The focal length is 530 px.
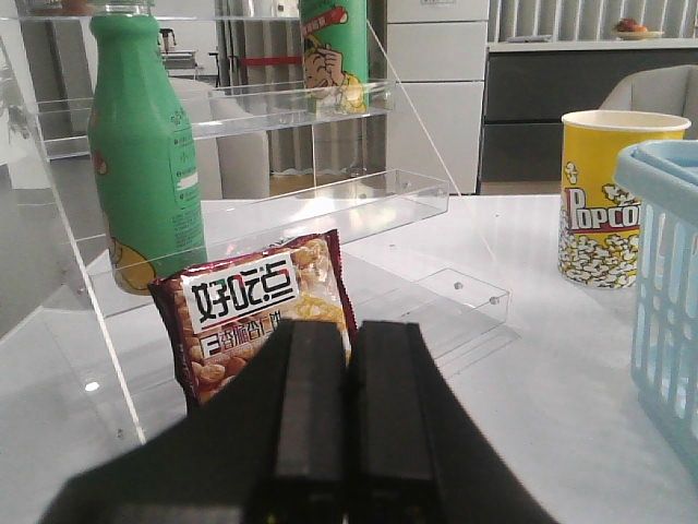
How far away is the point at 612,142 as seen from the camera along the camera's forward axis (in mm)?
526

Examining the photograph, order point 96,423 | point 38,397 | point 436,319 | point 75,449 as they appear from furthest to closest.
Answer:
point 436,319
point 38,397
point 96,423
point 75,449

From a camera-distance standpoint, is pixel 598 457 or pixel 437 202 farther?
pixel 437 202

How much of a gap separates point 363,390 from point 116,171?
1.004 feet

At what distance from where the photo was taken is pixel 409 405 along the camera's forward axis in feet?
0.275

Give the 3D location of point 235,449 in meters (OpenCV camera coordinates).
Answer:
(-0.015, 0.028, 0.070)

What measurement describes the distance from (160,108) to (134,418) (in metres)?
0.192

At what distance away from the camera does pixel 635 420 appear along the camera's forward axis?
0.394m

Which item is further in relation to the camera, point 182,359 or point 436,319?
point 436,319

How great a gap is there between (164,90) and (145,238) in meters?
0.098

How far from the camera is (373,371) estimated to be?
92 millimetres

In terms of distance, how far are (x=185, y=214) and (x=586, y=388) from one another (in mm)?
337

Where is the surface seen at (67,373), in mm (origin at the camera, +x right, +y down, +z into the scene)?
(-245, 118, 466)

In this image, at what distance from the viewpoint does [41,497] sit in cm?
33.9

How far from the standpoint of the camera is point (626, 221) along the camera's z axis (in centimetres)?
55.4

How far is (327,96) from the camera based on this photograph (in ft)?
1.685

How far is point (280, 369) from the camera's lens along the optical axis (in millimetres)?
93

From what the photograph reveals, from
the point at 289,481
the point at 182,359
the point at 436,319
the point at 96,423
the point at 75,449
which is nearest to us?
the point at 289,481

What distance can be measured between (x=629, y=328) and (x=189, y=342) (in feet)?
1.340

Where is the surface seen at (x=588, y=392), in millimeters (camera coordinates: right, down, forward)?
(188, 122, 426)

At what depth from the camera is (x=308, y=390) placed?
0.088m

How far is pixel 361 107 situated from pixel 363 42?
0.063 meters

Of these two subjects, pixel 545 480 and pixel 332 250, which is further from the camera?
pixel 332 250
